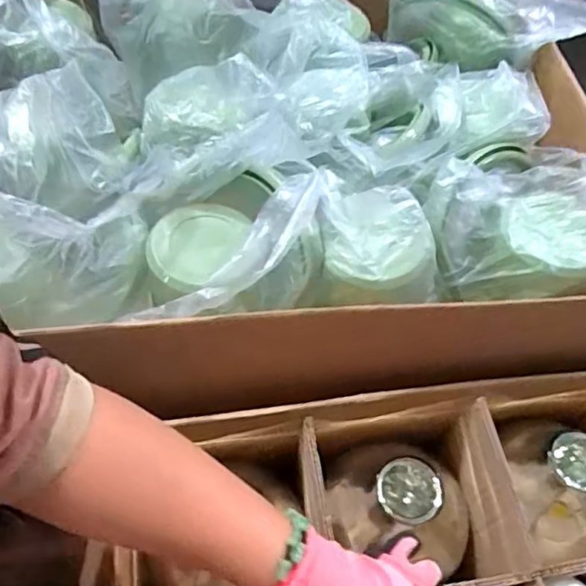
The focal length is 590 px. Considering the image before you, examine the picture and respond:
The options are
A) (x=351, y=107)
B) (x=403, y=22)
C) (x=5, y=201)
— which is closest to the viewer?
(x=5, y=201)

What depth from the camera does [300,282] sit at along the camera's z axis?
0.492 metres

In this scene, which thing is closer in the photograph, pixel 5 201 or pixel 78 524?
pixel 78 524

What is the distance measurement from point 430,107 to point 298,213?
0.235m

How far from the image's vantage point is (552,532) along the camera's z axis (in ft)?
1.608

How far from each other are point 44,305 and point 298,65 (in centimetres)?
36.4

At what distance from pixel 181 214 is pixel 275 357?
151 mm

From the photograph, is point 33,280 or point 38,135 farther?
point 38,135

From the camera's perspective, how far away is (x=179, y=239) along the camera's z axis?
50.9 centimetres

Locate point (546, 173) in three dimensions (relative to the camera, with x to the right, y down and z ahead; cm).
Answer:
(22.9, -10.8, 52.6)

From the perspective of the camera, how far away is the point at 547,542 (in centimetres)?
49.0

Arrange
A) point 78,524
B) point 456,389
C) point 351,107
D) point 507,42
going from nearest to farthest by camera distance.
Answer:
point 78,524, point 456,389, point 351,107, point 507,42

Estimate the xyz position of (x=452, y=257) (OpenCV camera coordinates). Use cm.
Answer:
(14.7, -3.2, 53.4)

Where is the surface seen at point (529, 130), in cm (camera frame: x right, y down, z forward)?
(23.7, -16.2, 58.1)

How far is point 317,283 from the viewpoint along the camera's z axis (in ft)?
1.624

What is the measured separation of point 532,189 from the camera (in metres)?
0.537

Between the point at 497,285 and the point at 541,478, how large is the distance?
170mm

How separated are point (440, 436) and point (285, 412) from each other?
173 millimetres

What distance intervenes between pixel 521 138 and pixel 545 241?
0.134m

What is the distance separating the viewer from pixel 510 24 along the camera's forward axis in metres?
0.639

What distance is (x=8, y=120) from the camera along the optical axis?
552 mm

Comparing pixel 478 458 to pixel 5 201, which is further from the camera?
pixel 478 458

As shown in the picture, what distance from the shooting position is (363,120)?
589 mm
